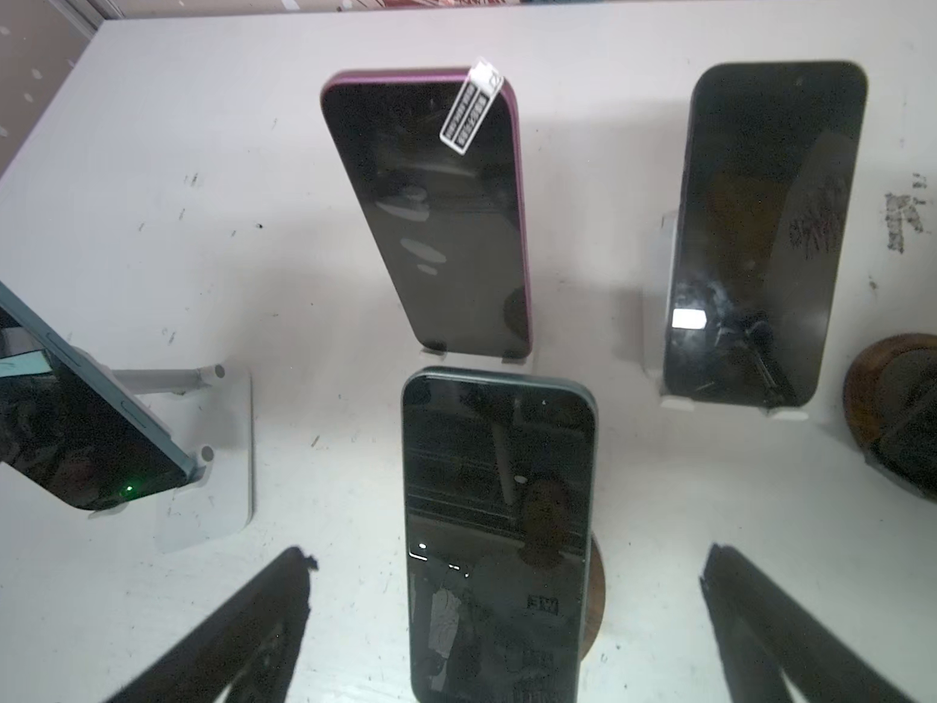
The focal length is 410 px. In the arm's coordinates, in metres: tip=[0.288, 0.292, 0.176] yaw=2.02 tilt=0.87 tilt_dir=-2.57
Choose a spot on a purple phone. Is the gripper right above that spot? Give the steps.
Purple phone: pixel (429, 218)
Spot straight below the gripper: (529, 547)
Gap right in the picture ≈ -0.038 m
Gap up in the picture ≈ 0.119 m
Picture right, in the arm's axes = (cos(yaw), sin(yaw)) = (cos(2.02), sin(2.02)) = (-0.434, 0.901)
Picture up, in the arm's axes = (-sin(yaw), cos(yaw)) = (-0.901, -0.434)
Move = gap right × picture right + gap up × picture up = -0.038 × (-0.434, 0.901) + 0.119 × (-0.901, -0.434) = (-0.091, -0.086) m
Target = tip + move = (0.288, 0.292) + (-0.091, -0.086) = (0.197, 0.206) m
Length of the move = √((-0.091)² + (-0.086)²) = 0.125 m
Lined up (within 0.02 m)? 0.125 ≥ 0.02, so no
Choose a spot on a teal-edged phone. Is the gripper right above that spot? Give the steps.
Teal-edged phone: pixel (498, 530)
Spot straight below the gripper: (529, 547)
Gap right in the picture ≈ -0.012 m
Gap up in the picture ≈ 0.005 m
Picture right, in the arm's axes = (cos(yaw), sin(yaw)) = (cos(2.02), sin(2.02)) = (-0.434, 0.901)
Picture up, in the arm's axes = (-sin(yaw), cos(yaw)) = (-0.901, -0.434)
Move = gap right × picture right + gap up × picture up = -0.012 × (-0.434, 0.901) + 0.005 × (-0.901, -0.434) = (0.001, -0.013) m
Target = tip + move = (0.288, 0.292) + (0.001, -0.013) = (0.289, 0.279) m
Length of the move = √(0.001² + (-0.013)²) = 0.013 m
Lined up (within 0.02 m)? 0.013 < 0.02, so yes
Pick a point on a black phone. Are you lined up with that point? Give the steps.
Black phone: pixel (760, 230)
Spot straight below the gripper: (529, 547)
Gap right in the picture ≈ 0.111 m
Gap up in the picture ≈ 0.125 m
Picture right, in the arm's axes = (cos(yaw), sin(yaw)) = (cos(2.02), sin(2.02)) = (-0.434, 0.901)
Picture up, in the arm's axes = (-sin(yaw), cos(yaw)) = (-0.901, -0.434)
Move = gap right × picture right + gap up × picture up = 0.111 × (-0.434, 0.901) + 0.125 × (-0.901, -0.434) = (-0.161, 0.046) m
Target = tip + move = (0.288, 0.292) + (-0.161, 0.046) = (0.127, 0.338) m
Length of the move = √((-0.161)² + 0.046²) = 0.167 m
Lined up (within 0.02 m)? 0.167 ≥ 0.02, so no
